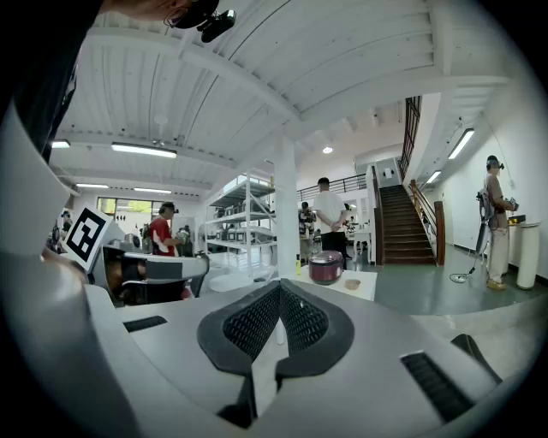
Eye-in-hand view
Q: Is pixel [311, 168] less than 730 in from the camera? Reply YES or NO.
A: YES
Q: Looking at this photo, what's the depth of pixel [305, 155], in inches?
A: Looks like 320.3 in.
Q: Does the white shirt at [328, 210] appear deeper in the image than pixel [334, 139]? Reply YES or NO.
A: NO
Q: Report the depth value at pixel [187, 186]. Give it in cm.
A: It's 371.4 cm away.
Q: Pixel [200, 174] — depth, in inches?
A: That's 135.9 in.
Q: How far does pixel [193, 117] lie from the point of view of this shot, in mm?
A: 1435 mm.
